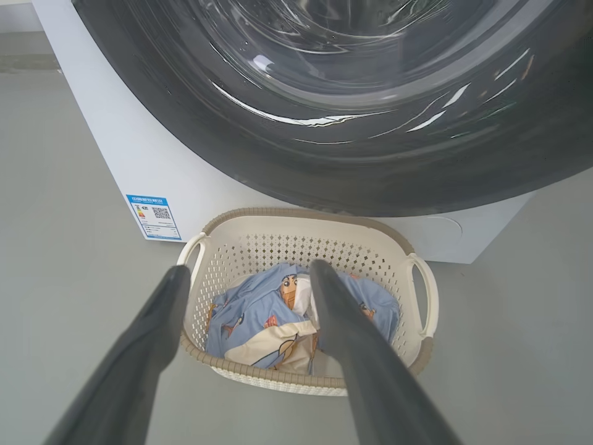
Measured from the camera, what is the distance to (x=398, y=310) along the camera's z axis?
403 mm

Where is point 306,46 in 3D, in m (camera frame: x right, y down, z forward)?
(0.010, -0.179, 0.307)

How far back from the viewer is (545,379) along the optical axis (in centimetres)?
44.7

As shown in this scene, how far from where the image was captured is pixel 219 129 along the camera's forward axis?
0.318 metres

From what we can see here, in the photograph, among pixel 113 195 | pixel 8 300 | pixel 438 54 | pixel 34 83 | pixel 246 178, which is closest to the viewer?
pixel 438 54

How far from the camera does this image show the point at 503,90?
27.7 centimetres

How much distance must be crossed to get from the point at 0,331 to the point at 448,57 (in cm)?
69.3

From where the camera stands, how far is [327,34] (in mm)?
304

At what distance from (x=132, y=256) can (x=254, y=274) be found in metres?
0.229

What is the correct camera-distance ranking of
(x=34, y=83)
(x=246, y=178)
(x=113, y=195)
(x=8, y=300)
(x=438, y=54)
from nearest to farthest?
(x=438, y=54), (x=246, y=178), (x=8, y=300), (x=113, y=195), (x=34, y=83)

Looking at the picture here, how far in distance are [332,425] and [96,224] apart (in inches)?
20.95

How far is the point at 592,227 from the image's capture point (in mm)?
647

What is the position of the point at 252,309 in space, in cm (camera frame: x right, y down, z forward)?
(-5.8, 11.6, 40.1)

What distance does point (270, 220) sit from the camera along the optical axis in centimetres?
44.7

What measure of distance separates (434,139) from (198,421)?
425 millimetres

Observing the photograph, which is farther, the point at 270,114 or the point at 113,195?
the point at 113,195

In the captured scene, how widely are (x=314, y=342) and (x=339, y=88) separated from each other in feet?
1.014

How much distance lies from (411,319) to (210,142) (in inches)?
11.96

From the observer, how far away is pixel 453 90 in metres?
0.289

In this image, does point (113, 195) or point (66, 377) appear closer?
point (66, 377)

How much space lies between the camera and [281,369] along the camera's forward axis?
1.250ft

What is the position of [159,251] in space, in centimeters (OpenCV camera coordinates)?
(-25.0, 5.5, 53.2)

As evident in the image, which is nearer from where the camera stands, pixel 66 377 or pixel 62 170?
pixel 66 377
